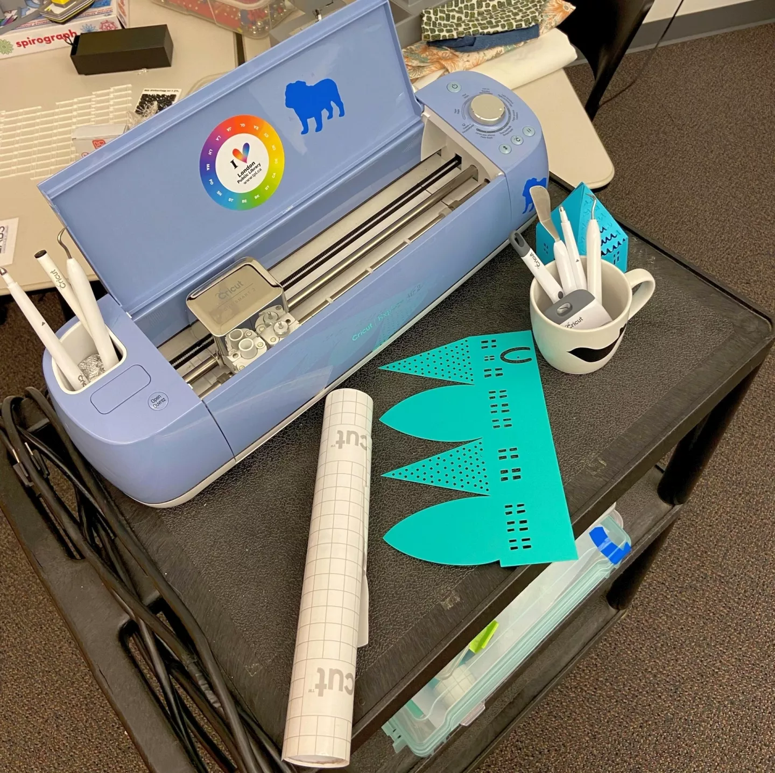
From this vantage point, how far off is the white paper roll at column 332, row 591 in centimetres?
about 81.3 centimetres

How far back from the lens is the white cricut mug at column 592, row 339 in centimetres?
about 89.9 centimetres

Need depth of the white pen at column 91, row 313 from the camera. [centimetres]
about 82.2 centimetres

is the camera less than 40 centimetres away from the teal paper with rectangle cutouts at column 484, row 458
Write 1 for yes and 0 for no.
0

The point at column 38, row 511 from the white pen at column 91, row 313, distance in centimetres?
about 18.1 centimetres

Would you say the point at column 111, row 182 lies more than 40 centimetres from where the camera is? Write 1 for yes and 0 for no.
1

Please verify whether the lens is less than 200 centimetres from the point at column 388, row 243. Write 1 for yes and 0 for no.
1

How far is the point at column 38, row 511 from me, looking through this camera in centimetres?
about 88.3 centimetres

